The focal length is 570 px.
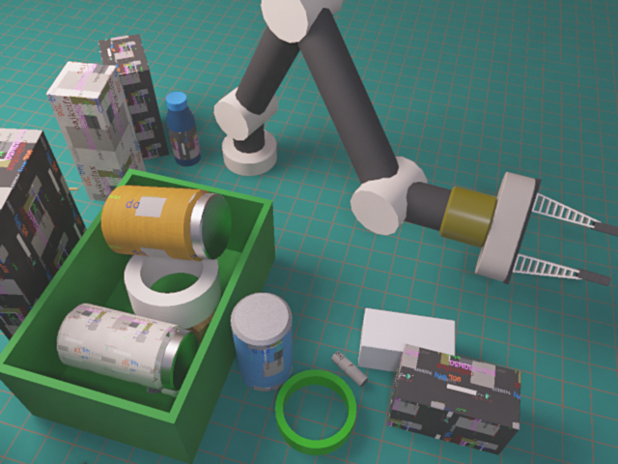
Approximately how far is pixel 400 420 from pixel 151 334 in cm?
29.3

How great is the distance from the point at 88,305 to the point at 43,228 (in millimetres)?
108

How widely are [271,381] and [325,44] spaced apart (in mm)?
393

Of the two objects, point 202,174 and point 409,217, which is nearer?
point 409,217

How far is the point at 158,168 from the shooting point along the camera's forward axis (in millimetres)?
929

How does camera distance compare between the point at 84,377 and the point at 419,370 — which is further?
the point at 84,377

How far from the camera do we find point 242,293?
68.3 cm

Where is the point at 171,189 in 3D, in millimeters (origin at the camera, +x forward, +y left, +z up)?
(665, 160, 49)

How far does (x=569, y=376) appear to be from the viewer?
0.71m

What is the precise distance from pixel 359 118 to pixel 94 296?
15.75 inches

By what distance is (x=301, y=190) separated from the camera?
90.2cm

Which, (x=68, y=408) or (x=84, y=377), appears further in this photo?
(x=84, y=377)

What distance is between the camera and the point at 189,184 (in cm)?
74.1

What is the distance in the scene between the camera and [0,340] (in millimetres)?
726

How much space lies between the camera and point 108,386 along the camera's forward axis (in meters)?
0.69

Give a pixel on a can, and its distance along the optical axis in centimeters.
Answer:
[263, 340], 59.7 centimeters

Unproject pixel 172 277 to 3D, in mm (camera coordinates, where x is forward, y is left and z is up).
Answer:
(789, 189, -63)

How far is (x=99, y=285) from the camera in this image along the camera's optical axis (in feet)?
2.41
